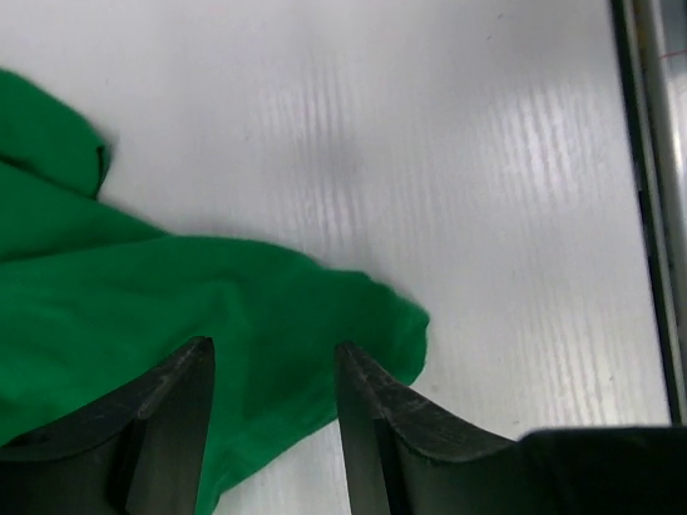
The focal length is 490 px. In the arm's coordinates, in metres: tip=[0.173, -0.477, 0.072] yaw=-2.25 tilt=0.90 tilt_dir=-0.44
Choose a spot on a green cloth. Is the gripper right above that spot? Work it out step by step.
Green cloth: pixel (34, 297)
Going straight down, the gripper lands at: (307, 331)
Gap right in the picture ≈ -0.110 m
Gap up in the picture ≈ 0.014 m
Picture right, in the arm's axes = (cos(yaw), sin(yaw)) = (cos(-2.25), sin(-2.25)) = (-0.628, -0.778)
Picture up, in the arm's axes = (-sin(yaw), cos(yaw)) = (0.778, -0.628)
Move = gap right * picture right + gap up * picture up = -0.110 * (-0.628, -0.778) + 0.014 * (0.778, -0.628) = (0.080, 0.077) m
New position = tip + move = (0.173, -0.477) + (0.080, 0.077) = (0.253, -0.400) m
Length of the move = sqrt(0.080^2 + 0.077^2) = 0.111 m
Lined up (within 0.02 m)? 0.111 >= 0.02, so no
